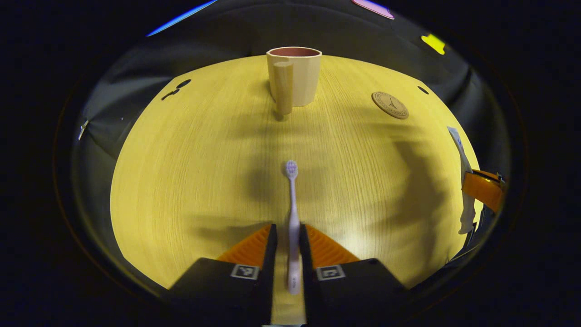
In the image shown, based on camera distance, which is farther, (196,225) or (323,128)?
(323,128)

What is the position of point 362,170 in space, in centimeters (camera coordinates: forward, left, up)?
(16.6, -9.2, -0.6)

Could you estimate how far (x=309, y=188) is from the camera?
0.154 metres

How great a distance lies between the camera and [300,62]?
0.135m

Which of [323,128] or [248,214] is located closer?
[248,214]

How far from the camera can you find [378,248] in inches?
4.75

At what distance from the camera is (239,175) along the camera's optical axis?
16.0cm

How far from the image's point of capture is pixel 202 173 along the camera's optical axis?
0.160 meters

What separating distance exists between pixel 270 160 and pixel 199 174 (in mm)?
94

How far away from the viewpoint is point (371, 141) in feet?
0.607

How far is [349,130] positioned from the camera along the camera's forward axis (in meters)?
0.192

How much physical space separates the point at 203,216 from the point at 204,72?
0.441 metres

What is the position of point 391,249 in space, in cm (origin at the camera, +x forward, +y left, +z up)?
(11.7, -12.6, -11.6)

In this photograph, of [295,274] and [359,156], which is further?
[359,156]

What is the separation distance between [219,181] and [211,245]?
8.7 centimetres

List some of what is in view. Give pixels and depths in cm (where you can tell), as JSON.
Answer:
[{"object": "tube", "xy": [468, 209]}, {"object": "cup", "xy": [295, 75]}, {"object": "toothbrush", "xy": [292, 218], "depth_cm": 13.7}]

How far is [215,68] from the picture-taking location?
0.965 ft

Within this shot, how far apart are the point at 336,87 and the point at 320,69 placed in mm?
94
